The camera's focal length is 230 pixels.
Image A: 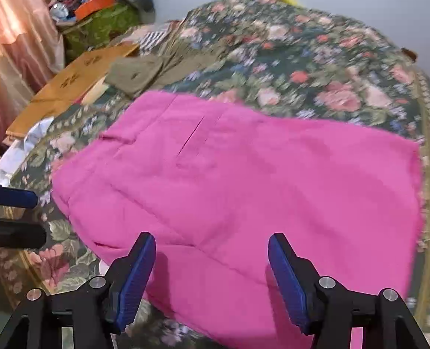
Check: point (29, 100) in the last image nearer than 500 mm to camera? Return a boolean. False
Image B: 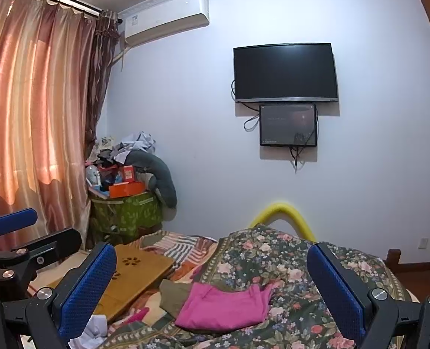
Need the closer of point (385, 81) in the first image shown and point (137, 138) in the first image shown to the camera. Point (137, 138) in the first image shown.
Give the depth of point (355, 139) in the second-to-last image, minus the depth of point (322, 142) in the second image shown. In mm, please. -1240 mm.
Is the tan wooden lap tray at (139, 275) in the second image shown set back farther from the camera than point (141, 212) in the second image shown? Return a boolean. False
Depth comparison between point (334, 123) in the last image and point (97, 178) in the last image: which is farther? Point (97, 178) in the last image.
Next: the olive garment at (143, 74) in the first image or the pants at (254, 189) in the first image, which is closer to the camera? The pants.
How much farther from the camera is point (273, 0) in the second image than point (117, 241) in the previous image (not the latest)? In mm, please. 1266 mm.
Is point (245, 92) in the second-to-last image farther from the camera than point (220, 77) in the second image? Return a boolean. False
